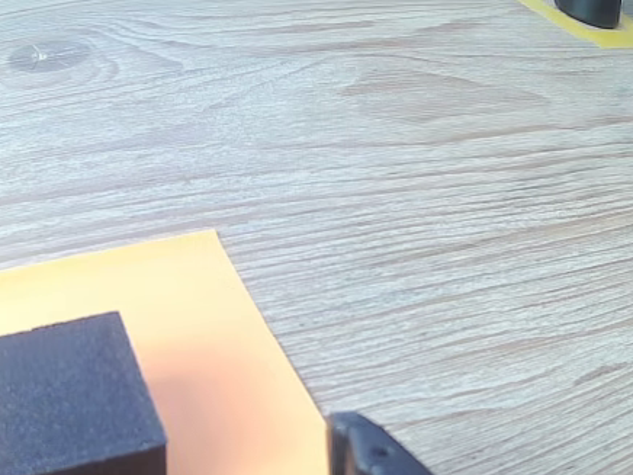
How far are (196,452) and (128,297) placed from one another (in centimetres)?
7.7

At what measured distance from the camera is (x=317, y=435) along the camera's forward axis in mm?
225

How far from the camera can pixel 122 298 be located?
0.260 meters

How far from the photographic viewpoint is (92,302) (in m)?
0.257

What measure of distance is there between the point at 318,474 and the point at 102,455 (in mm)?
79

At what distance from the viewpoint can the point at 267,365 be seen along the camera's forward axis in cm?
24.5

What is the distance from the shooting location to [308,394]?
237mm

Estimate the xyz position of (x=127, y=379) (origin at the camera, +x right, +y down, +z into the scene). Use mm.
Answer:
(-55, 42, 184)

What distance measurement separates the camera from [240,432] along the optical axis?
0.222m

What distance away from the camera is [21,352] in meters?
0.184

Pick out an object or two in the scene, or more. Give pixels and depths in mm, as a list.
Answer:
- small dark grey block (63, 423): 170 mm
- orange square (221, 371): 241 mm

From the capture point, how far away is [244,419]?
227 millimetres

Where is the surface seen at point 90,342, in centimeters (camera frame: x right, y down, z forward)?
(-6.8, 3.2, 19.2)
